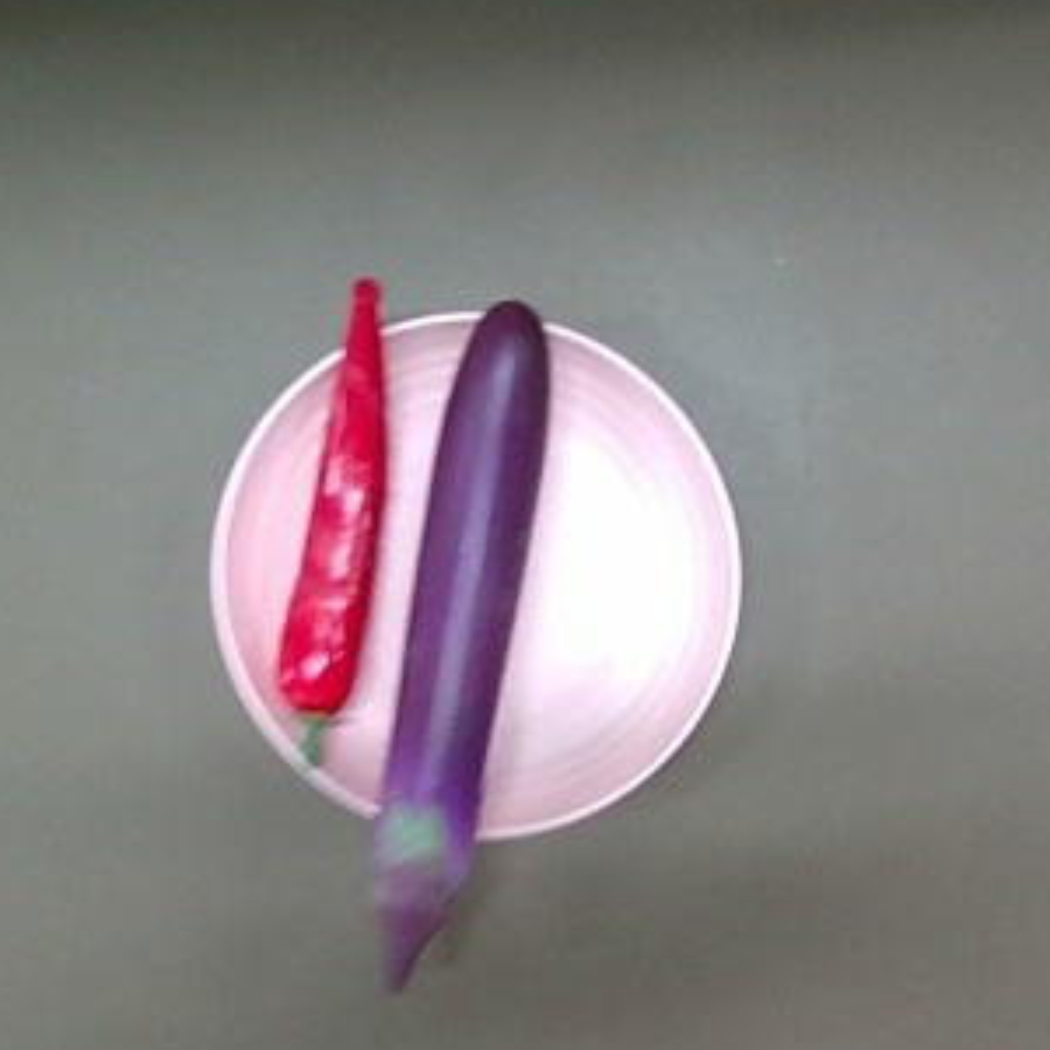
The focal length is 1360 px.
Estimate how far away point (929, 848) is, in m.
0.557
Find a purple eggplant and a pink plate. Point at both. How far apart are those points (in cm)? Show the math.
Purple eggplant: pixel (488, 470), depth ≈ 49.3 cm
Pink plate: pixel (628, 617), depth ≈ 53.2 cm
Gap in the image plane ≈ 7.1 cm
Depth gap = 53.2 − 49.3 = 3.9 cm
Total distance = √(gap in the image plane² + depth gap²) = √(7.1² + 3.9²) = 8.1 cm
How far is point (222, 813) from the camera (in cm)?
53.9
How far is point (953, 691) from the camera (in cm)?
55.0
